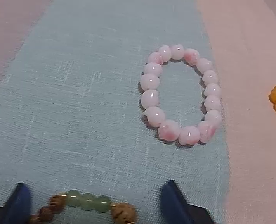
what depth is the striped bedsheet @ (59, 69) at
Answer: 14.8 centimeters
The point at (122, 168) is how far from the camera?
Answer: 11.9 centimeters
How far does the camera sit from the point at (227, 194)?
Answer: 12.4 centimeters
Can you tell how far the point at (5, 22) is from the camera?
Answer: 16.9 centimeters
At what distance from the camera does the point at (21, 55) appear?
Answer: 15.0 centimeters
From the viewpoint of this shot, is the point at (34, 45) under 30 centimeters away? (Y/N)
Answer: Y
